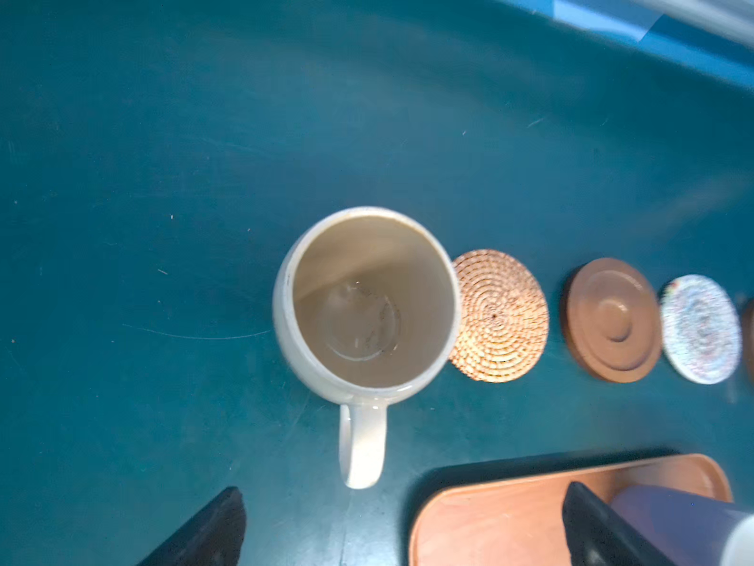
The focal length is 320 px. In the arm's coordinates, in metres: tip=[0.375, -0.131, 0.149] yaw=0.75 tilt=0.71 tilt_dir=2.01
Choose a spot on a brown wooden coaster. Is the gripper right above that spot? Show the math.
Brown wooden coaster: pixel (609, 306)
Spot straight below the gripper: (367, 456)
Offset right in the picture ≈ 0.238 m
Offset up in the picture ≈ 0.095 m
Picture right, in the arm's axes = (cos(yaw), sin(yaw)) = (cos(0.75), sin(0.75)) = (0.732, 0.682)
Picture up, in the arm's axes = (-sin(yaw), cos(yaw)) = (-0.682, 0.732)
Move = offset right × picture right + offset up × picture up = 0.238 × (0.732, 0.682) + 0.095 × (-0.682, 0.732) = (0.109, 0.232) m
Target = tip + move = (0.375, -0.131) + (0.109, 0.232) = (0.484, 0.101) m
Length of the move = √(0.109² + 0.232²) = 0.256 m
Lined up (within 0.02 m)? 0.256 ≥ 0.02, so no
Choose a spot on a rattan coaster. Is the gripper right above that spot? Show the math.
Rattan coaster: pixel (501, 342)
Spot straight below the gripper: (367, 456)
Offset right in the picture ≈ 0.124 m
Offset up in the picture ≈ 0.061 m
Picture right, in the arm's axes = (cos(yaw), sin(yaw)) = (cos(0.75), sin(0.75)) = (0.732, 0.682)
Picture up, in the arm's axes = (-sin(yaw), cos(yaw)) = (-0.682, 0.732)
Move = offset right × picture right + offset up × picture up = 0.124 × (0.732, 0.682) + 0.061 × (-0.682, 0.732) = (0.049, 0.129) m
Target = tip + move = (0.375, -0.131) + (0.049, 0.129) = (0.424, -0.002) m
Length of the move = √(0.049² + 0.129²) = 0.138 m
Lined up (within 0.02 m)? 0.138 ≥ 0.02, so no
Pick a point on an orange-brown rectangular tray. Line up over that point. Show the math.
Orange-brown rectangular tray: pixel (494, 524)
Spot straight below the gripper: (367, 456)
Offset right in the picture ≈ 0.111 m
Offset up in the picture ≈ -0.067 m
Picture right, in the arm's axes = (cos(yaw), sin(yaw)) = (cos(0.75), sin(0.75)) = (0.732, 0.682)
Picture up, in the arm's axes = (-sin(yaw), cos(yaw)) = (-0.682, 0.732)
Move = offset right × picture right + offset up × picture up = 0.111 × (0.732, 0.682) + (-0.067) × (-0.682, 0.732) = (0.127, 0.027) m
Target = tip + move = (0.375, -0.131) + (0.127, 0.027) = (0.502, -0.104) m
Length of the move = √(0.127² + 0.027²) = 0.130 m
Already lined up (within 0.02 m)? 0.130 ≥ 0.02, so no
